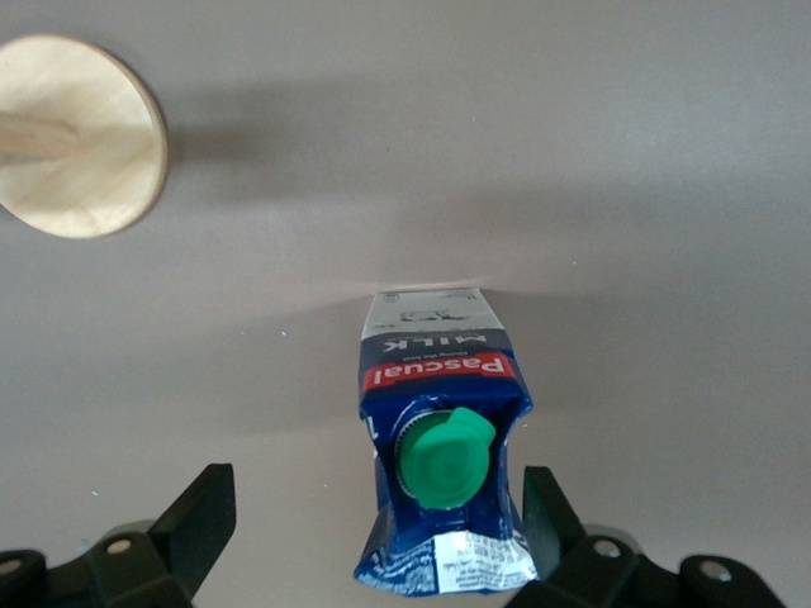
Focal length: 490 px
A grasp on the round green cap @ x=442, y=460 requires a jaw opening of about 3.2cm.
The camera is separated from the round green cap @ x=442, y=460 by 16.2cm.
